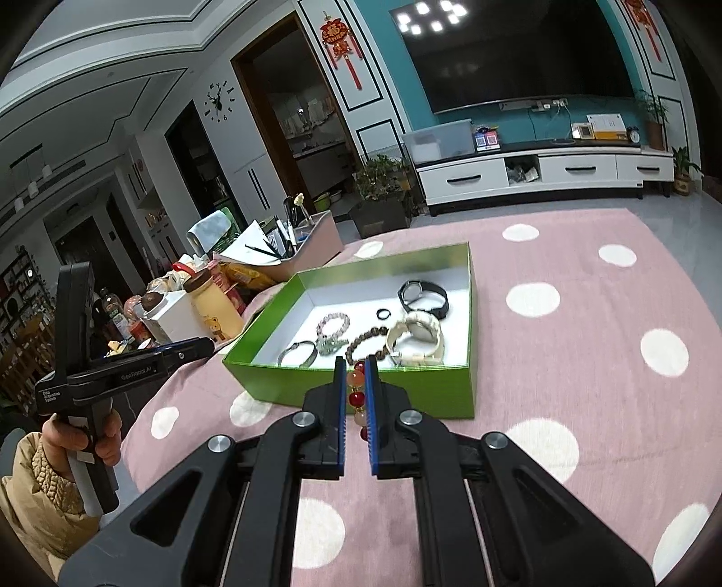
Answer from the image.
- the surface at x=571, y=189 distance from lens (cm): 133
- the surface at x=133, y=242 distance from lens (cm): 387
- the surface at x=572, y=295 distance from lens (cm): 27
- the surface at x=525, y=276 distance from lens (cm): 34
